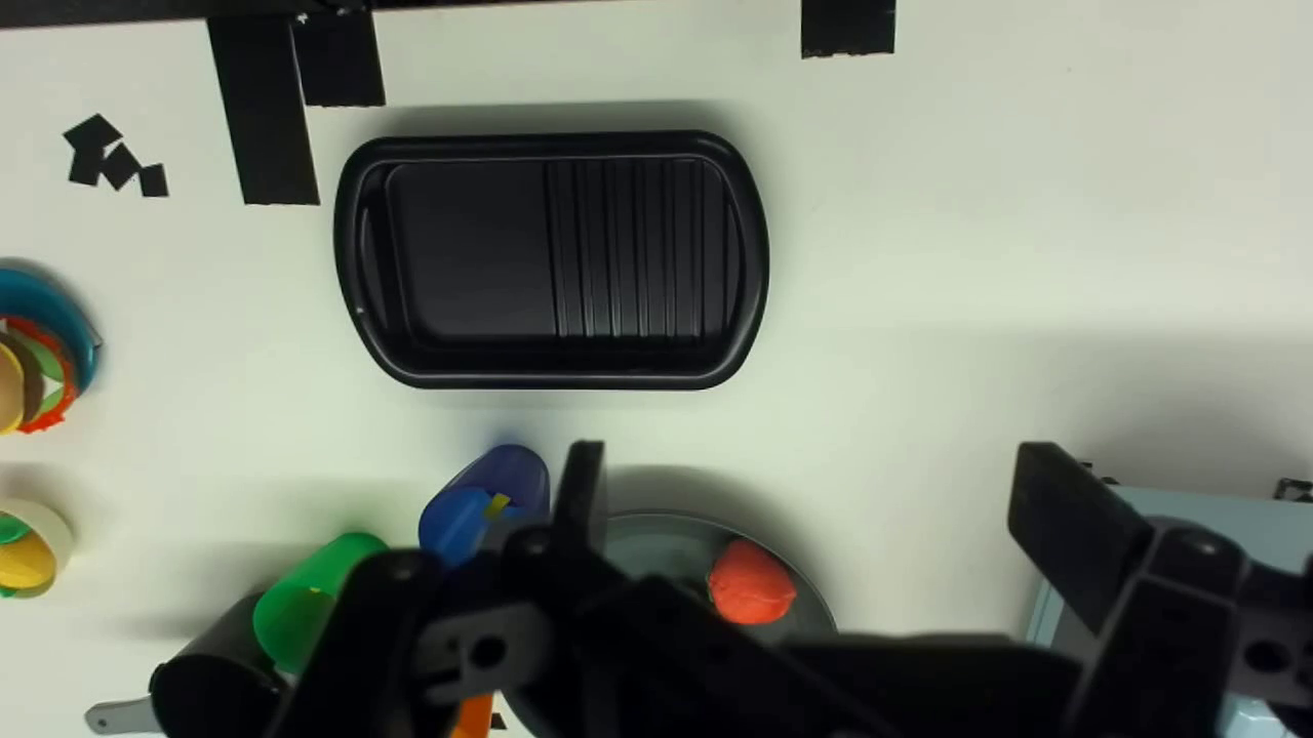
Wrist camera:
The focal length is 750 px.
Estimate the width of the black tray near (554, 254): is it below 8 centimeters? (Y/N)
N.

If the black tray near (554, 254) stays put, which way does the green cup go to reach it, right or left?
Right.

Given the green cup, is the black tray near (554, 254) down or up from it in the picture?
Up.

